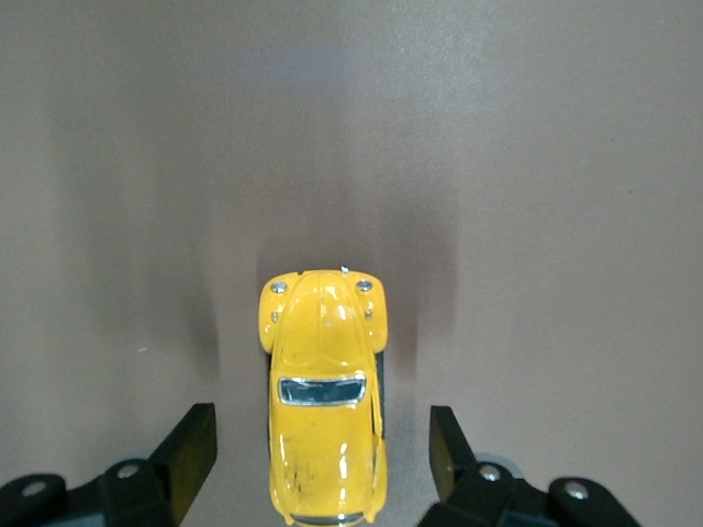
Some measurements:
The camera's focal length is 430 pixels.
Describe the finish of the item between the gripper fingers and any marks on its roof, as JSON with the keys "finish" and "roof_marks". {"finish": "glossy", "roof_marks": "small dark scuffs"}
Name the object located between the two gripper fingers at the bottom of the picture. a yellow toy car
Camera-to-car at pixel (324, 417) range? About 143 mm
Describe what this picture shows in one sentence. A yellow toy car sits on a plain grayish surface between the two black fingers of a gripper, seen from above.
